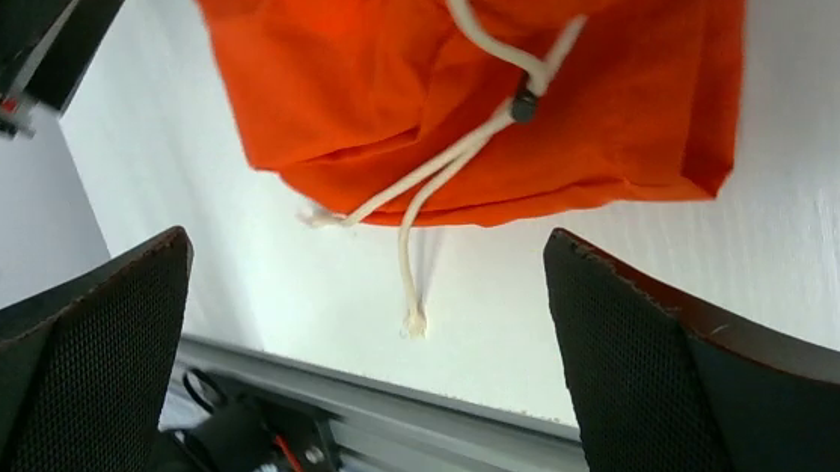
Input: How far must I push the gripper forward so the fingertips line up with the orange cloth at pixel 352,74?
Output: 145 mm.
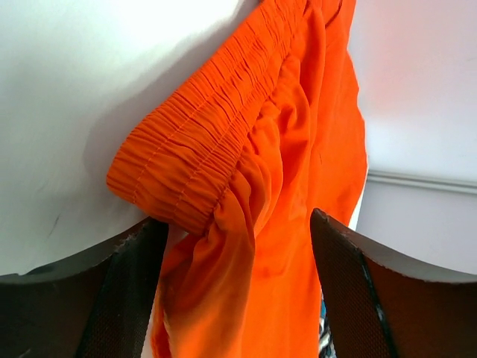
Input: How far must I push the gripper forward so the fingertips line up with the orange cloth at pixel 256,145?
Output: 38 mm.
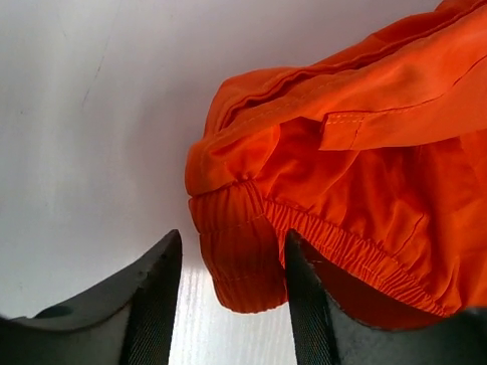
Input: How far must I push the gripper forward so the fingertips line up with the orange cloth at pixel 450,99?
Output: 68 mm.
